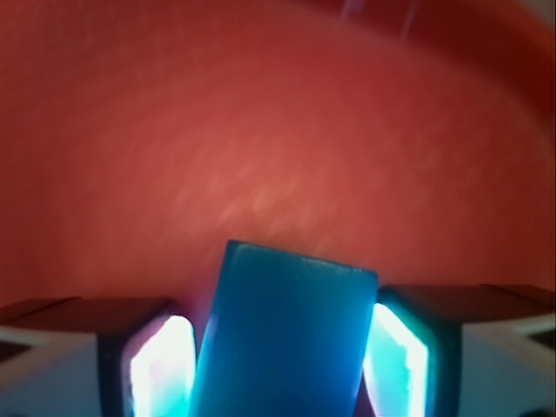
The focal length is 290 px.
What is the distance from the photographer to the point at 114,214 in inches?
3.09

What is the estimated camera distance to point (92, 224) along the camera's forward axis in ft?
0.256

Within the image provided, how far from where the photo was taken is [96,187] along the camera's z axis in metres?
0.079

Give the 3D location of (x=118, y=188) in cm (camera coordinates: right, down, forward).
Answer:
(-4.1, -0.7, 7.9)

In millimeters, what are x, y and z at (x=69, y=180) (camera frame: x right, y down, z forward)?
(-55, -9, 79)

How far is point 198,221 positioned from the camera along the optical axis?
0.260ft

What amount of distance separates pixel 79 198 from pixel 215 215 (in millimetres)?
39

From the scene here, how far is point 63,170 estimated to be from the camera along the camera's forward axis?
3.10 inches

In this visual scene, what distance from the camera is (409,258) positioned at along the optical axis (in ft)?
0.261

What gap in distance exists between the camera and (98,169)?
0.079 meters

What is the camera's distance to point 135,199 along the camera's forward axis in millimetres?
79

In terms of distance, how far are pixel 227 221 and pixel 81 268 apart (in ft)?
0.140

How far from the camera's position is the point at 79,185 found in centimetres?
7.9

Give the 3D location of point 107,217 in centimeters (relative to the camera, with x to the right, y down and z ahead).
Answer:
(-4.4, 0.1, 7.8)
